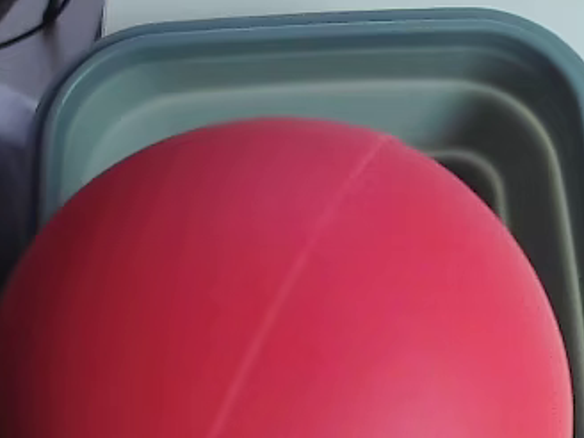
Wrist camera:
1. How far does the camera sit from pixel (504, 184) (cm)? No need to be exact. Answer in a sentence.
Relative to the camera, pixel (504, 184) sits at a depth of 23cm.
2. What's the distance to pixel (129, 123) from the camera position (cm)? No need to be exact. Answer in a sentence.
The photo places pixel (129, 123) at a depth of 22cm.
3. i need the depth for pixel (130, 116)
In cm, please. No need to be exact. Answer in a sentence.
The camera sees pixel (130, 116) at a depth of 22cm.
4. What's the camera depth reading for pixel (182, 48) (cm)? No need to be exact. Answer in a sentence.
The camera sees pixel (182, 48) at a depth of 21cm.
5. Could you estimate how far pixel (73, 152) is from the camera (cm)? No need to be exact. Answer in a sentence.
The camera depth at pixel (73, 152) is 21cm.
6. Tell me how far it is between pixel (129, 123) and pixel (570, 57). In cm, please. No need to be exact. Answer in a sentence.
The segment joining pixel (129, 123) and pixel (570, 57) has a length of 10cm.
7. Checking: how far is pixel (570, 57) from my camera right now (cm)? No need to be exact. Answer in a sentence.
In this image, the depth of pixel (570, 57) is roughly 20cm.
8. distance from pixel (504, 184) to pixel (410, 102) (cm)? No need to be exact. Answer in a sentence.
The real-world distance between pixel (504, 184) and pixel (410, 102) is approximately 3cm.
